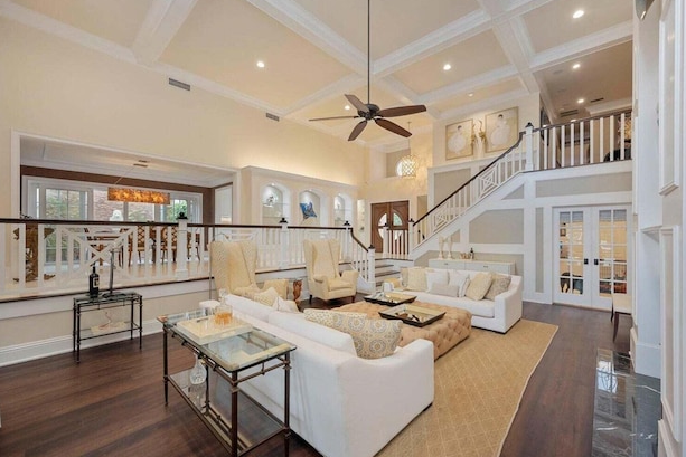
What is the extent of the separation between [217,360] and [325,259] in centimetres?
438

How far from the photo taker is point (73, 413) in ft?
7.66

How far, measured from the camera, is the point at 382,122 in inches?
180

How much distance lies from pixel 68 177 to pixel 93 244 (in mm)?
4295

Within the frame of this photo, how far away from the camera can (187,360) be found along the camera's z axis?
10.7ft

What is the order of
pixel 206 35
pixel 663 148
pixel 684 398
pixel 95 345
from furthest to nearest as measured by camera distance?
pixel 206 35, pixel 95 345, pixel 663 148, pixel 684 398

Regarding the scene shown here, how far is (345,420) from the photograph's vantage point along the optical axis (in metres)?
1.67

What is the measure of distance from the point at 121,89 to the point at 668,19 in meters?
7.10

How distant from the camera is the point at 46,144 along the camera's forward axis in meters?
5.09

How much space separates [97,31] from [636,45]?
24.7 ft

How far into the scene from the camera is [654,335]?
2.83 metres

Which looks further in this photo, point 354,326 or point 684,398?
point 354,326

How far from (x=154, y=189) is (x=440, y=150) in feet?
26.1

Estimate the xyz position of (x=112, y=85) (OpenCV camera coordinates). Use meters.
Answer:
(-4.08, -2.54, 5.41)

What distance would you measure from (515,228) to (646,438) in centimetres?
468

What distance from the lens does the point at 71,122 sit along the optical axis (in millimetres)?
5023

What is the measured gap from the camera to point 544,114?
7647 mm

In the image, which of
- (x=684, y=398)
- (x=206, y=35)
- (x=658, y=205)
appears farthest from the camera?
(x=206, y=35)

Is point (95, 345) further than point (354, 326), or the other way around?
point (95, 345)

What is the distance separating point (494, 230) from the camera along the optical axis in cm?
645

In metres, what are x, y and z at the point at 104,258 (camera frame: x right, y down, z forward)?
(-2.94, 0.37, 3.76)

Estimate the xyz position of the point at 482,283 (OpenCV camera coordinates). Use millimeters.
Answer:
(2086, 816, 4390)

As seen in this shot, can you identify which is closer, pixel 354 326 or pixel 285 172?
pixel 354 326
